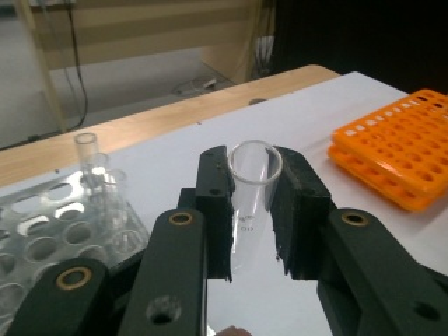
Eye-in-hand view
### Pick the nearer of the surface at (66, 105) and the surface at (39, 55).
The surface at (39, 55).

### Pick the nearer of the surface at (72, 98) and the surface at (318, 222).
The surface at (318, 222).

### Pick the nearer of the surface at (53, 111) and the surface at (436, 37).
The surface at (436, 37).

